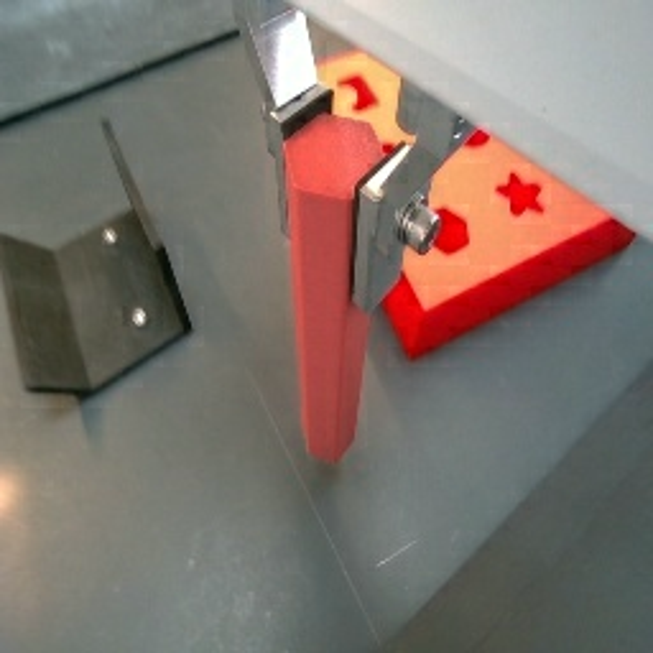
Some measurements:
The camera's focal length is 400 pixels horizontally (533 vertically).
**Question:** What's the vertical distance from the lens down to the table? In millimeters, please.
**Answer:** Approx. 262 mm

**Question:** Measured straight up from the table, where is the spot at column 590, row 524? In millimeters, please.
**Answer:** Approx. 36 mm

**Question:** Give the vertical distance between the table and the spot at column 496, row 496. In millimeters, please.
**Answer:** Approx. 0 mm

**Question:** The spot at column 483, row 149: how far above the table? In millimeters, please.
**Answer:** Approx. 51 mm

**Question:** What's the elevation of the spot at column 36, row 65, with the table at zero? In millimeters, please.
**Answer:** Approx. 26 mm

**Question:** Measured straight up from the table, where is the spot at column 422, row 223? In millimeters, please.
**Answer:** Approx. 182 mm

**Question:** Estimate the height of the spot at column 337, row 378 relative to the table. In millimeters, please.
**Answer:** Approx. 100 mm

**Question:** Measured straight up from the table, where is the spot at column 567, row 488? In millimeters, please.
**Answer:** Approx. 19 mm

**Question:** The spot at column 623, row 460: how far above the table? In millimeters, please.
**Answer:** Approx. 29 mm

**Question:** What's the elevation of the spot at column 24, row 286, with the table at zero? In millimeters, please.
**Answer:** Approx. 30 mm

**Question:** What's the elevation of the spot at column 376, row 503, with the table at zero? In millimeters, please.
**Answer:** Approx. 0 mm

